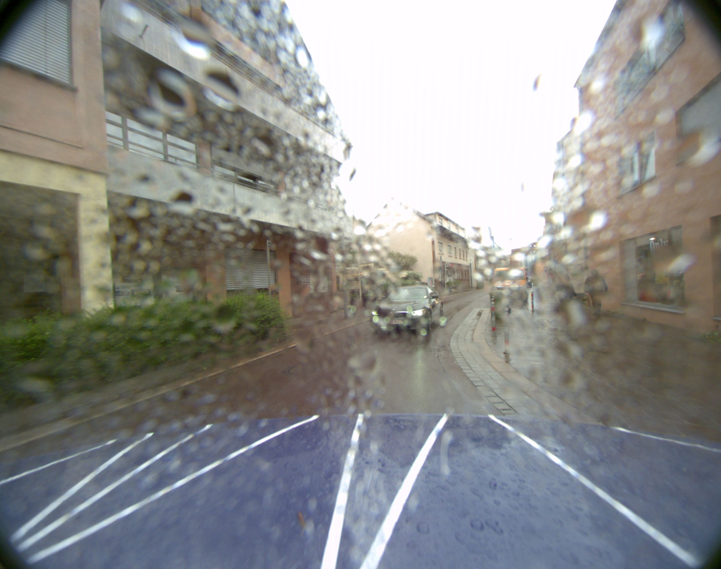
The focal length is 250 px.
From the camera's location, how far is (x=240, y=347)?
19.5 feet

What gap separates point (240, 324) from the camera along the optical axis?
5796mm

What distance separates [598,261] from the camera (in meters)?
10.7

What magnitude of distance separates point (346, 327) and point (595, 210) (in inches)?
457

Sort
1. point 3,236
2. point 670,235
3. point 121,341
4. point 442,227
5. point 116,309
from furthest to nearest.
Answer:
point 442,227 → point 670,235 → point 3,236 → point 116,309 → point 121,341

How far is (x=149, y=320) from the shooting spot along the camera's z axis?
436cm

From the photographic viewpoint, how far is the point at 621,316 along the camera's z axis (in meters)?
9.04

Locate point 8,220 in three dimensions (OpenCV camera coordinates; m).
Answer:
(-7.03, -1.33, 5.04)

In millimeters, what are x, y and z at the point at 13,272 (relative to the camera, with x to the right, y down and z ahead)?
(-8126, -333, 5911)

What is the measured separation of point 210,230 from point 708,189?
13.0 m

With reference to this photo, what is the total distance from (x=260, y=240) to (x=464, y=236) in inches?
1310

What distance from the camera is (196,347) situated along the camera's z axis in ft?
16.0

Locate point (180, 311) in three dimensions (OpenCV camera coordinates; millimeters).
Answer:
(-3396, 456, 4732)

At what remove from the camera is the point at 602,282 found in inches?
369

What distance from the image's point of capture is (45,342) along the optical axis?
3282mm

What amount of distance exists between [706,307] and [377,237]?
2615cm

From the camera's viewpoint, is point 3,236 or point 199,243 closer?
point 3,236

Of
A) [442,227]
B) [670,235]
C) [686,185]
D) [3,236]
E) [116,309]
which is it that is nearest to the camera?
[116,309]

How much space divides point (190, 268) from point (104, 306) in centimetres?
371

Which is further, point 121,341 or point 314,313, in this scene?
point 314,313

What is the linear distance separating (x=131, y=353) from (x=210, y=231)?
557cm

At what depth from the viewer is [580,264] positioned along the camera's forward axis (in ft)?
49.5

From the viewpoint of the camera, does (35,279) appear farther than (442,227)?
No
